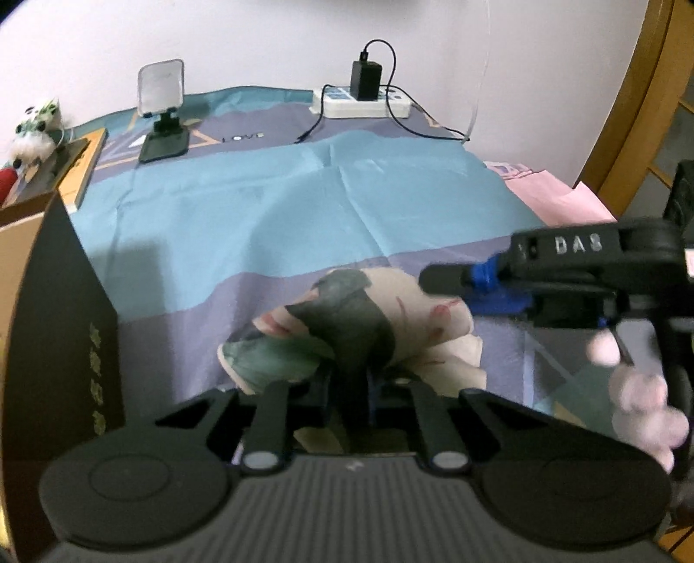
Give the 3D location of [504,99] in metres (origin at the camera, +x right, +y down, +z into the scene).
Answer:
(0.373, -0.486, 0.662)

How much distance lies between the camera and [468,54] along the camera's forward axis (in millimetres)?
535

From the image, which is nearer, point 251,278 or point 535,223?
point 251,278

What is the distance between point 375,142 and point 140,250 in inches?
12.61

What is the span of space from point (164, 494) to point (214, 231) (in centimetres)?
25.2

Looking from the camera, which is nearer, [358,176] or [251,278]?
[251,278]

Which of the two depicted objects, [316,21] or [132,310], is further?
[316,21]

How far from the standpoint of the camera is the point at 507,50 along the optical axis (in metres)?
0.55

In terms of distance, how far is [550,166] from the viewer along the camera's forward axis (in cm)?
94.5

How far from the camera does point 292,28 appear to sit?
39.9 cm

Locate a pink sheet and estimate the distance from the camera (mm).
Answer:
[555,190], 625 mm

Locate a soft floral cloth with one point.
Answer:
(347,329)

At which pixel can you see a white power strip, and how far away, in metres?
(359, 106), 0.462 metres

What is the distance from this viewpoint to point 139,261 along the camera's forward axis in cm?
22.6

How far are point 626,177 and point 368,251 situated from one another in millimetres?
1365

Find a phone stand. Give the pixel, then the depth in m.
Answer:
(162,108), 0.323 m

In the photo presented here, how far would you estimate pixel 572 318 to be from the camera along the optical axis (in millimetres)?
165

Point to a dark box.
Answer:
(60, 303)

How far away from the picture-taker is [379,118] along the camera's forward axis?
48.7 cm

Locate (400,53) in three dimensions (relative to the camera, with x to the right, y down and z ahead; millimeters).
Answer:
(80, -456, 501)

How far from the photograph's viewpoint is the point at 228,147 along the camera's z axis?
0.37m

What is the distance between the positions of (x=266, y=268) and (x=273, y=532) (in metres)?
0.21
